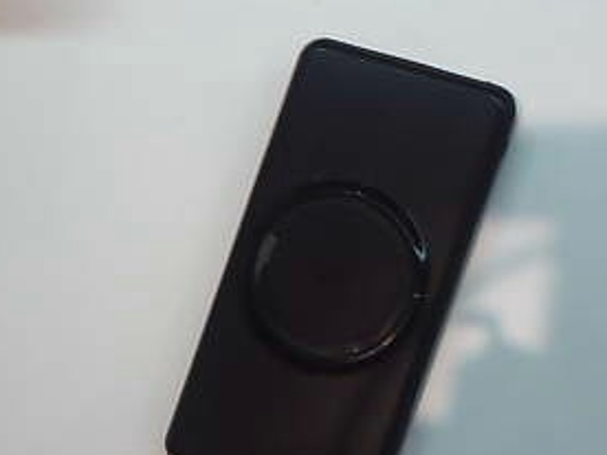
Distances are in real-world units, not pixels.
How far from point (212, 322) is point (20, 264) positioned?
8.0 centimetres

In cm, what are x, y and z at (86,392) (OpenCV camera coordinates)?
(-7.3, 5.5, 33.5)

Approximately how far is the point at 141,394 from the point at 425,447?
95 mm

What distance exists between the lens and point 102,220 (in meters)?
0.34

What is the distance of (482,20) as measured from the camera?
314 mm

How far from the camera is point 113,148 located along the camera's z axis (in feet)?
1.12

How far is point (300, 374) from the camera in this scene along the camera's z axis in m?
0.30

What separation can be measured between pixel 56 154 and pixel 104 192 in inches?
0.90

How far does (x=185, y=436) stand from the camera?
308mm

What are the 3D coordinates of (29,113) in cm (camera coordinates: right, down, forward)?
(-9.6, -4.0, 35.1)

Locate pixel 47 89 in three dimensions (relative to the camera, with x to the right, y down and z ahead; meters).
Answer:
(-0.089, -0.048, 0.350)

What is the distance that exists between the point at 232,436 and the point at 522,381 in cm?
8.9

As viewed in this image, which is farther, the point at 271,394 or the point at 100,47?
the point at 100,47

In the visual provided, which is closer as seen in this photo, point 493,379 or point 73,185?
point 493,379

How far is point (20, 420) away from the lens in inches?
13.37

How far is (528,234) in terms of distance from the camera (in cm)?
30.4

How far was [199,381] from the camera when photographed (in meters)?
0.31

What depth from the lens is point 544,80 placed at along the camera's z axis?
307mm

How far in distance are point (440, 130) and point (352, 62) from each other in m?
0.04

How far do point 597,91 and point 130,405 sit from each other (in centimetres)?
17.9
